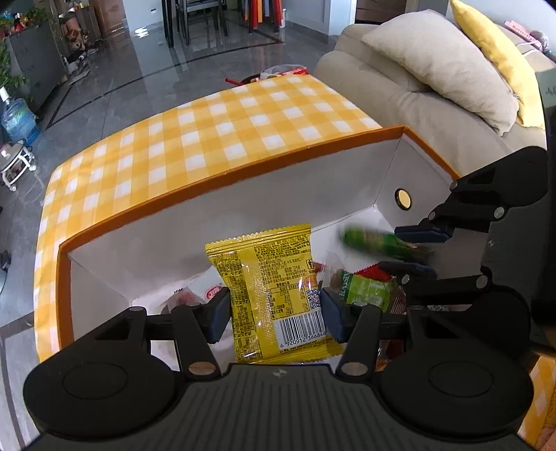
Let me know the depth of the point at x=59, y=220.
A: 15 centimetres
B: 28 centimetres
B

Give me the depth of the point at x=359, y=133.
A: 18 centimetres
B: 8 centimetres
C: 39 centimetres
A

Can you tell if the point at x=274, y=262 is closer to the camera than the point at x=90, y=133?
A: Yes
B: No
A

Looking at this photo, what's the depth of the point at x=86, y=126?
A: 196 centimetres
B: 117 centimetres
B

Need depth of the point at x=375, y=140 from the camera.
A: 19 centimetres
B: 37 centimetres
C: 10 centimetres
A

What's the camera's distance to the point at x=134, y=273?
A: 11 centimetres
B: 19 centimetres
B

